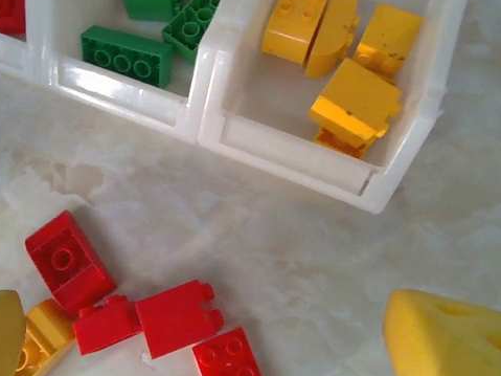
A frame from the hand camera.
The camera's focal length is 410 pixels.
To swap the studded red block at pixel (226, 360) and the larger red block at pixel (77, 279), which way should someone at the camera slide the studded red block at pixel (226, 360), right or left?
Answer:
Left.
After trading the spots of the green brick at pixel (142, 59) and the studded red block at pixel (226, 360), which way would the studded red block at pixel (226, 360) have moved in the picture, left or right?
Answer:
Left.
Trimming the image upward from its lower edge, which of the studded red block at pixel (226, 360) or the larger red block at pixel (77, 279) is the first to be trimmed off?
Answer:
The studded red block.
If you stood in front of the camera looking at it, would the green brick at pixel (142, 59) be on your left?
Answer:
No.
